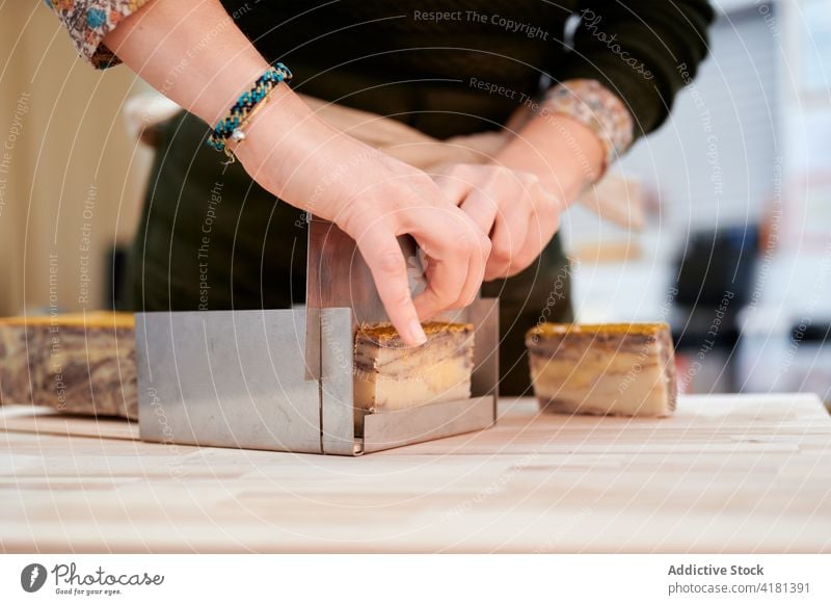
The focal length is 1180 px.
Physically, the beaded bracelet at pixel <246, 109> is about 5.6 centimeters in length.
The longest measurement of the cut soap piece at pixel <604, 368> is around 9.2 centimeters.
